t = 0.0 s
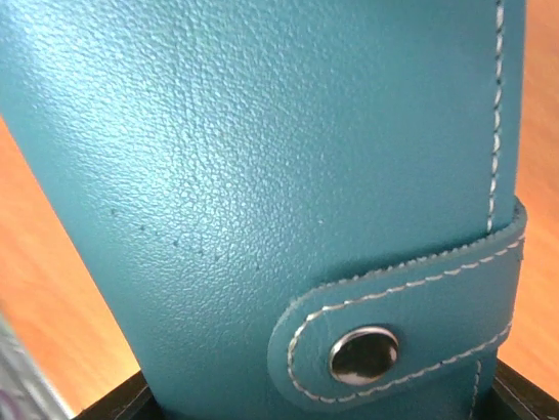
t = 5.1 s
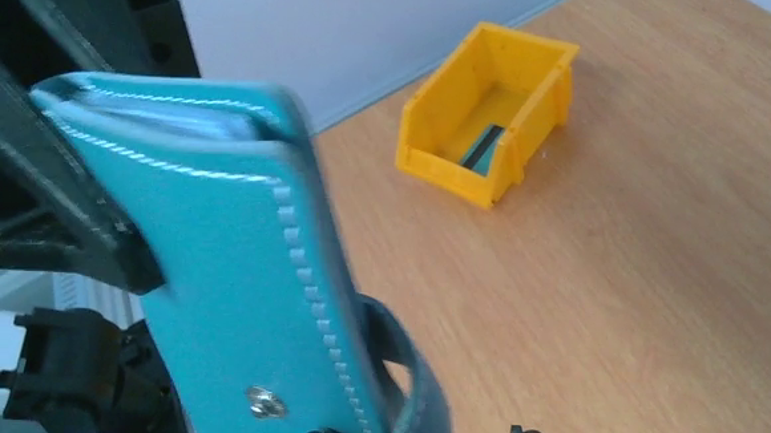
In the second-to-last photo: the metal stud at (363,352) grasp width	1.0 cm
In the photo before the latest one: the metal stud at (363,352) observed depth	5.7 cm
